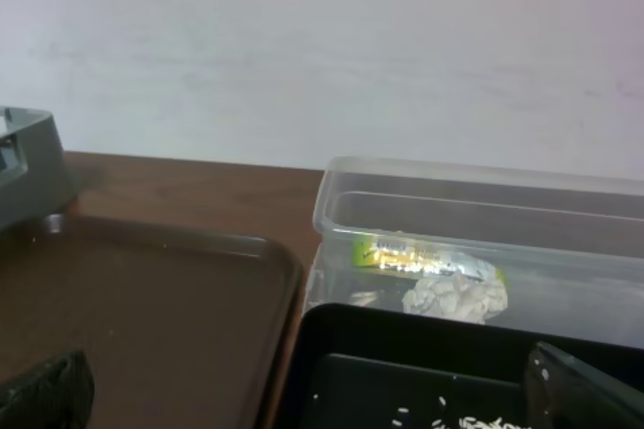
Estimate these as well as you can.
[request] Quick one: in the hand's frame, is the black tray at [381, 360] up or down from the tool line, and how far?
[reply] Down by 0.152 m.
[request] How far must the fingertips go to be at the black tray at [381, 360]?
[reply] Approx. 0.242 m.
